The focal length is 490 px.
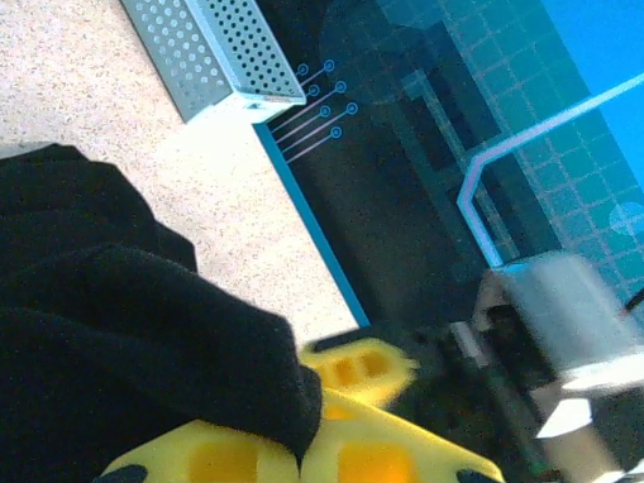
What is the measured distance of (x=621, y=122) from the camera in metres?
0.619

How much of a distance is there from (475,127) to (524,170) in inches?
3.43

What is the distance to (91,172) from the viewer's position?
1.177ft

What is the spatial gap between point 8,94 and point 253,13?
42.5 centimetres

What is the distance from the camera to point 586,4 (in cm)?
60.6

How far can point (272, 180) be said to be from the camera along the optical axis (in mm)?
707

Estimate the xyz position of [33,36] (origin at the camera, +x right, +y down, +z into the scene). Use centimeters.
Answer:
(-26.6, -19.0, 43.2)

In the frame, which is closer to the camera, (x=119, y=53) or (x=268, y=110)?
(x=119, y=53)

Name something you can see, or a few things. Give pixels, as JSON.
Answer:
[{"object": "shirt", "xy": [79, 349]}]

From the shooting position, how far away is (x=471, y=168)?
0.693 meters

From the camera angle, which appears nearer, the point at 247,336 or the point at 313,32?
the point at 247,336

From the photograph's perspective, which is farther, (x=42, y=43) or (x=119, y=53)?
(x=119, y=53)

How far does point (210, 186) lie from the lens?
0.570 metres

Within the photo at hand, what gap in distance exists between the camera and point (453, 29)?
66.4 cm

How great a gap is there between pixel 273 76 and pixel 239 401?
2.314 ft

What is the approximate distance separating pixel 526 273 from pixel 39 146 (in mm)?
389

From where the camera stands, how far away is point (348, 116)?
0.740 meters

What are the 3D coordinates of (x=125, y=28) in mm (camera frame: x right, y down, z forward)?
(-231, -251, 559)
